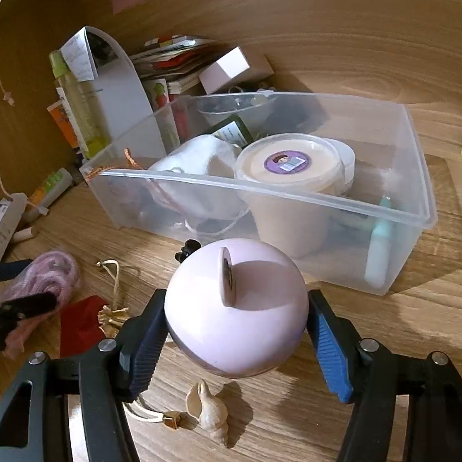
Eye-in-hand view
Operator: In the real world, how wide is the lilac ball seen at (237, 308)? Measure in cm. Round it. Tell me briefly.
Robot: The real width of the lilac ball seen at (237, 308) is roughly 6 centimetres.
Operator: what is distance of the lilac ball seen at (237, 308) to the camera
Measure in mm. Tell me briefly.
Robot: The lilac ball seen at (237, 308) has a depth from the camera of 88 millimetres.
